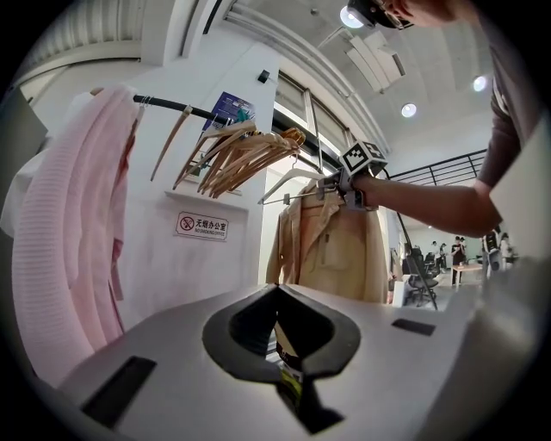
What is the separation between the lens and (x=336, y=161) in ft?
6.38

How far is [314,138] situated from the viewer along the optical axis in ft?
5.64

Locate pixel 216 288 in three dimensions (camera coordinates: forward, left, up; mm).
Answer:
(571, 293, -340)

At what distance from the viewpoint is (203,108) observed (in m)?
0.61

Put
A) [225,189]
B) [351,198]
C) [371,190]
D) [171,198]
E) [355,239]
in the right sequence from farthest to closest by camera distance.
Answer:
[171,198] → [225,189] → [355,239] → [351,198] → [371,190]

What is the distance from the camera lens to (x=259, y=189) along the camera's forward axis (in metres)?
0.76

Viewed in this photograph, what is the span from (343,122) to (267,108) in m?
3.46

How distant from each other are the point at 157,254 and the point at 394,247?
14.717 feet

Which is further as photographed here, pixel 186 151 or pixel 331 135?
pixel 331 135

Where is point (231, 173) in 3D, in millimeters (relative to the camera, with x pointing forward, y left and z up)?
(351, 127, 133)

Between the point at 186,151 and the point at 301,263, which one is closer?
the point at 301,263

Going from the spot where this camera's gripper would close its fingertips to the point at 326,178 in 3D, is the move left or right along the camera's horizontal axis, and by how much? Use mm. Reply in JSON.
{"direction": "right", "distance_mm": 146}

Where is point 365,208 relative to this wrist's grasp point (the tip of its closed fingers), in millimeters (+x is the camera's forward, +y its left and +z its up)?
(176, -217, 83)

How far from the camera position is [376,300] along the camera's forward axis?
0.28 metres

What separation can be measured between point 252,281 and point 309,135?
1.94 metres

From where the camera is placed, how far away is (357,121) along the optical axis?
2.93 metres

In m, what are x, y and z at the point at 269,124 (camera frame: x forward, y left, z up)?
(0.914, 0.045, 0.775)

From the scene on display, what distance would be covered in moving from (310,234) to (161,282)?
69.4 centimetres

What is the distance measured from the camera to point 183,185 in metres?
0.53

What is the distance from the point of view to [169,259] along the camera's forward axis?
1.572ft

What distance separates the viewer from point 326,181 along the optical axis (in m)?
0.36

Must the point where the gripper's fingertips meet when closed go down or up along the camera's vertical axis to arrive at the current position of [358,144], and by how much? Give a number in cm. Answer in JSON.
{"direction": "up", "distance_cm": 22.8}

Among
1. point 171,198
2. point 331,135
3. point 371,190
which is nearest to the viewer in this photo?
point 371,190

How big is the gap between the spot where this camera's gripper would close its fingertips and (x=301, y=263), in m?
0.40

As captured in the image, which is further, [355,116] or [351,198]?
[355,116]

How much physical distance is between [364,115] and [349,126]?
627mm

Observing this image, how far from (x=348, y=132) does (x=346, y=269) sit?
440.4 centimetres
